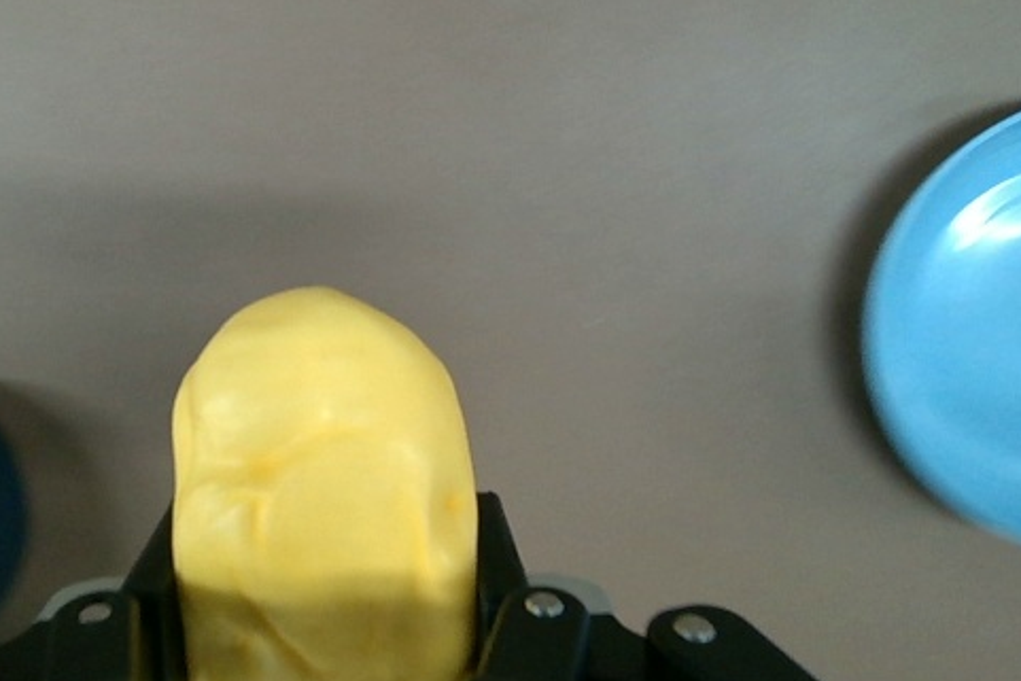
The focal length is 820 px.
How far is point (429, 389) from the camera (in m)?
0.133
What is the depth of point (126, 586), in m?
0.123
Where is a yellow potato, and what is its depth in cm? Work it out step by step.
Pixel: (323, 457)
Opposite edges: (175, 513), (474, 513)
Span in pixels = 474 - 175 = 299 px
Physical span ≈ 4.6 cm
Depth = focal length * physical span / span in pixels = 820 * 4.6 / 299 = 12.6 cm
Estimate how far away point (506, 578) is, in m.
0.124
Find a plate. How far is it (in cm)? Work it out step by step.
Pixel: (964, 312)
Opposite edges: (963, 147), (963, 516)
Span in pixels = 516 - 147 = 369 px
Physical span ≈ 16.0 cm
Depth = focal length * physical span / span in pixels = 820 * 16.0 / 369 = 35.6 cm
